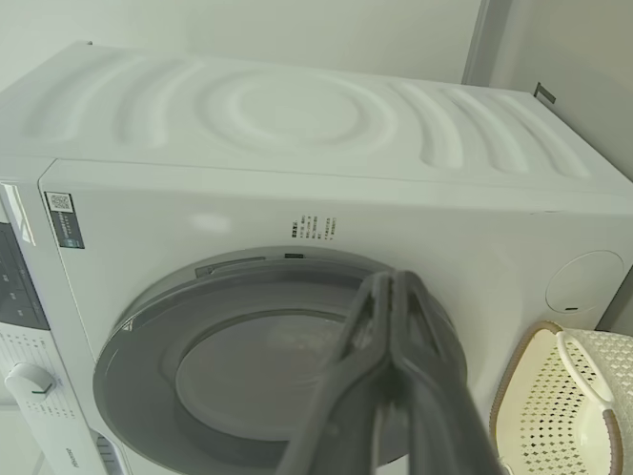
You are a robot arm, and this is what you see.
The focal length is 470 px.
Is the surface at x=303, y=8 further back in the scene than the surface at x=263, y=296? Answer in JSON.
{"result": true}
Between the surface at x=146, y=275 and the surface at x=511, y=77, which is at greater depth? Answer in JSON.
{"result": "surface at x=511, y=77"}
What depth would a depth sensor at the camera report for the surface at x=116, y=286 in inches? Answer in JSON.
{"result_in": 21.6}
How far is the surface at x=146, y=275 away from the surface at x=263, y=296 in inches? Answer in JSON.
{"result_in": 5.2}
